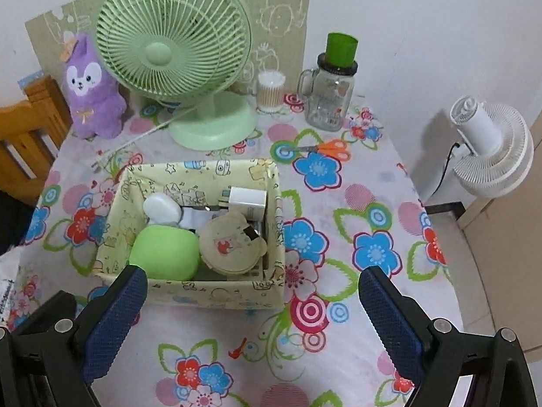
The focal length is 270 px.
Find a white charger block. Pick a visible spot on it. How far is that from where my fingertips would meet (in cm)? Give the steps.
Where the fingertips would meet: pixel (254, 267), depth ≈ 12.9 cm
White charger block: pixel (245, 200), depth ≈ 33.1 cm
Forward = object depth - fingertip depth = 33.1 - 12.9 = 20.2 cm
Right of the fingertips ≈ -0.9 cm
Down from the fingertips ≈ -2.7 cm
Total distance = √(forward² + right² + down²) = √(20.2² + (-0.9)² + (-2.7)²) = 20.4 cm
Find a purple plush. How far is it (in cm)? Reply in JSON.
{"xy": [97, 106], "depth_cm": 44.5}
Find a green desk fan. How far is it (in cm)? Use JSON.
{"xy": [172, 31], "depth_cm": 25.6}
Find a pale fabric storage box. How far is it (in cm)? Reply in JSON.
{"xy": [194, 183], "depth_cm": 34.4}
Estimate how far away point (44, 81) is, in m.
0.42
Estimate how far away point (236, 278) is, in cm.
31.0
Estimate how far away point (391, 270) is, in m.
0.34
